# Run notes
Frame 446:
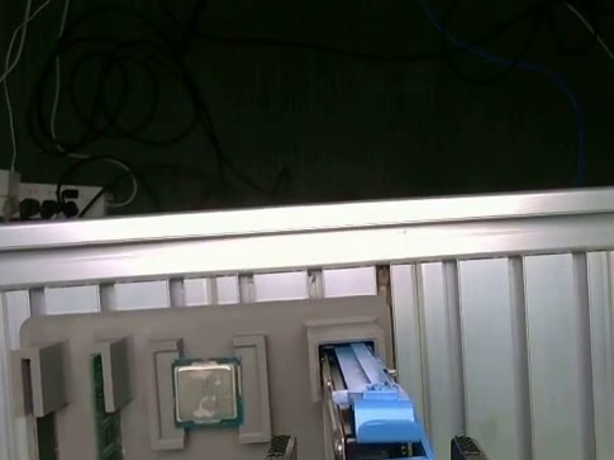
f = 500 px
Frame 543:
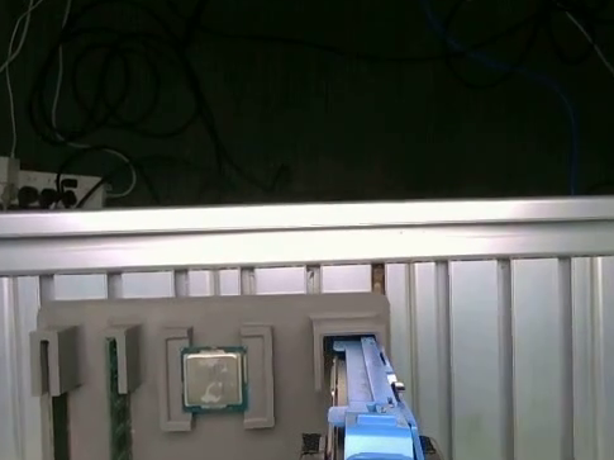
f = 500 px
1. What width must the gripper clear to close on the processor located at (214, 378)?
1.5 inches
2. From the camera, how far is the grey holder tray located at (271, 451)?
11.7 inches
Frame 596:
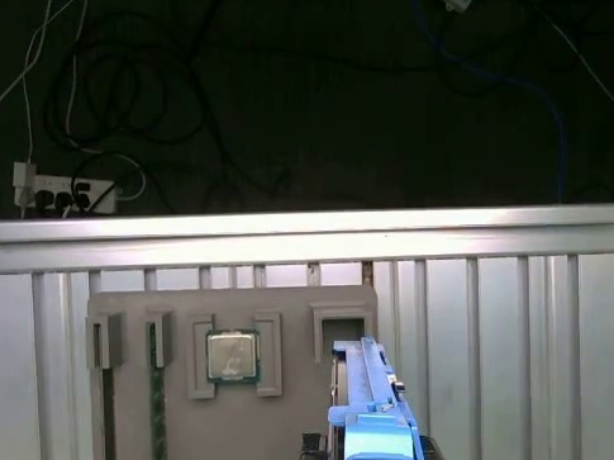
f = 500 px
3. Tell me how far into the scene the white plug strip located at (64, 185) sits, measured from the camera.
44.9 inches
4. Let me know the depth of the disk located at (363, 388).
7.0 inches
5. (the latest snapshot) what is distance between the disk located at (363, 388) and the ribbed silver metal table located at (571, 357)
10.7 inches
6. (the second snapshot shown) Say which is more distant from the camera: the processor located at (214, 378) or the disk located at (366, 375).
the processor
